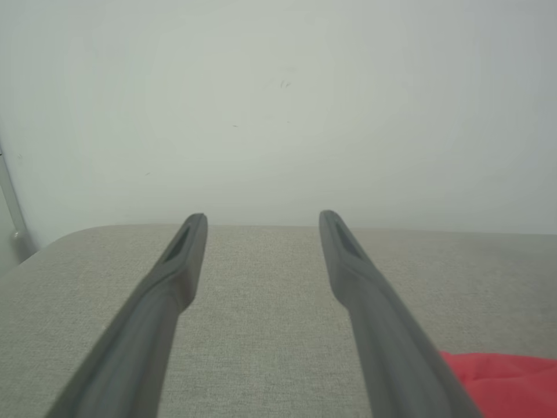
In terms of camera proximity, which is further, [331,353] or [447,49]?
[447,49]

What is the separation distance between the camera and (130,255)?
420mm

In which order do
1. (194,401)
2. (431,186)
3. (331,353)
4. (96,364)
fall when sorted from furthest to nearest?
1. (431,186)
2. (331,353)
3. (194,401)
4. (96,364)

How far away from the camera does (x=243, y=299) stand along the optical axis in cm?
33.5

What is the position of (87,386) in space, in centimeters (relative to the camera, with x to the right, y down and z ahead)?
(-3.5, 3.3, 5.2)

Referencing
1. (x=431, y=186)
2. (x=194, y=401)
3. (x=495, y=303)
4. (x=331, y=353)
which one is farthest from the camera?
(x=431, y=186)

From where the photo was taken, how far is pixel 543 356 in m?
0.274

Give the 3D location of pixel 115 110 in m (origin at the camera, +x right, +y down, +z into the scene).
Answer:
(-0.359, -0.218, 0.615)

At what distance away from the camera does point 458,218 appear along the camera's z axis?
0.736 meters

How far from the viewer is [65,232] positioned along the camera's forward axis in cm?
73.9

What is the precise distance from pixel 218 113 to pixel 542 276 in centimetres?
63.6

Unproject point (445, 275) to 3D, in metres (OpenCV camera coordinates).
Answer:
(0.232, 0.092, 0.393)

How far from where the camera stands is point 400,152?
0.664m

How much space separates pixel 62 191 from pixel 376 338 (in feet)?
2.759

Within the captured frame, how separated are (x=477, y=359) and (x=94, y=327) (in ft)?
1.218

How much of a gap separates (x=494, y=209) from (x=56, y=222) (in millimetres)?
1137

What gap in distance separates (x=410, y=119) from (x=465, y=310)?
45.0 cm

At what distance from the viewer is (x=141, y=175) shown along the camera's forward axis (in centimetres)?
67.6

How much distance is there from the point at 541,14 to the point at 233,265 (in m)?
0.801

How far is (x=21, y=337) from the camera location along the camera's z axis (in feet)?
0.923

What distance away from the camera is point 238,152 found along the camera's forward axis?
65.5 centimetres

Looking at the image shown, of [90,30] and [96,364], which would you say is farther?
[90,30]

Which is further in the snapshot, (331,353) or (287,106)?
(287,106)
